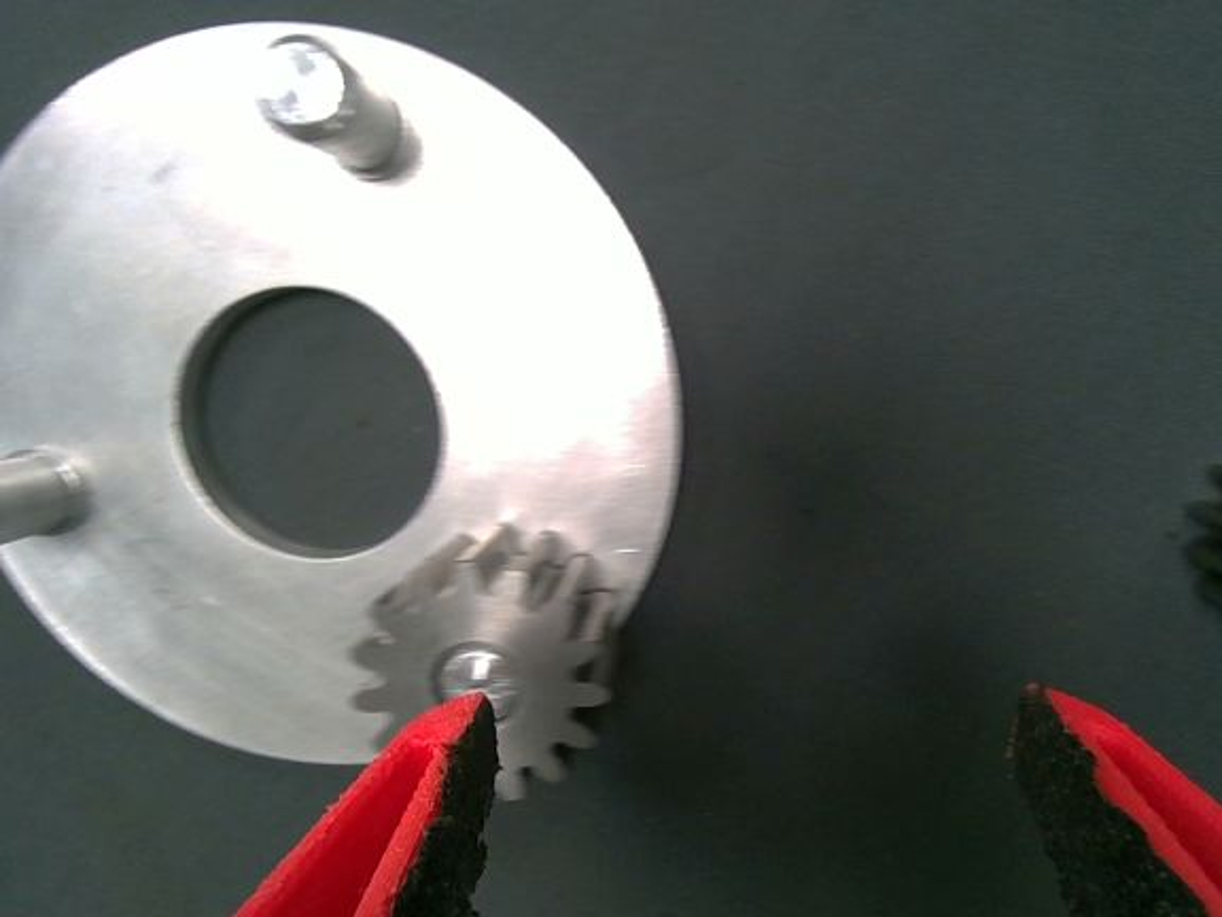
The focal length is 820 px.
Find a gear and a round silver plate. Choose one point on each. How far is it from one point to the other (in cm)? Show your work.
Gear: at (497, 620), depth ~ 13.3 cm
Round silver plate: at (158, 206), depth ~ 14.1 cm
Difference across the image ~ 9.4 cm
Depth difference = 14.1 - 13.3 = 0.8 cm
Straight-line distance = sqrt(difference across the image**2 + depth difference**2) = sqrt(9.4**2 + 0.8**2) = 9.4 cm
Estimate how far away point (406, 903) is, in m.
0.067
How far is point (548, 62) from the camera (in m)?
0.142
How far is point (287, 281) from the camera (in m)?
0.144
